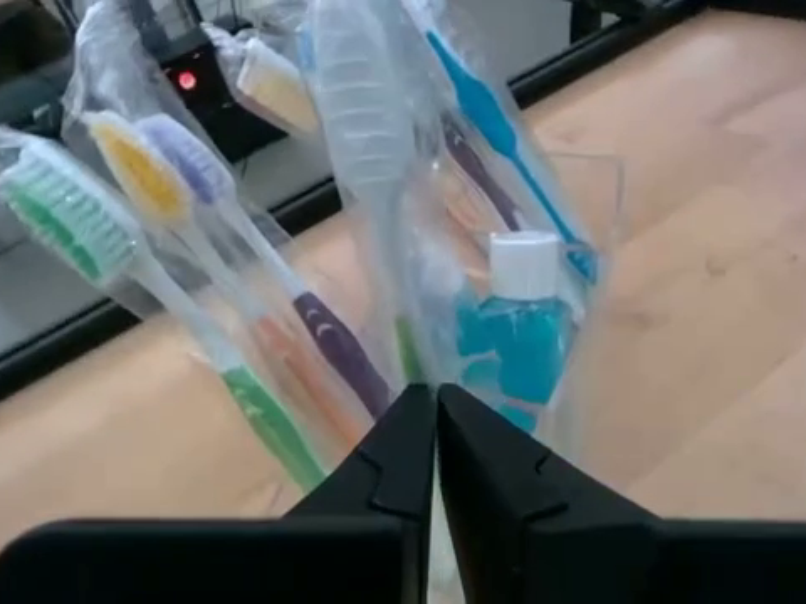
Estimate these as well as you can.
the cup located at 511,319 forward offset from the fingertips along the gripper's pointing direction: 6 centimetres
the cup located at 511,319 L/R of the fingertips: Right
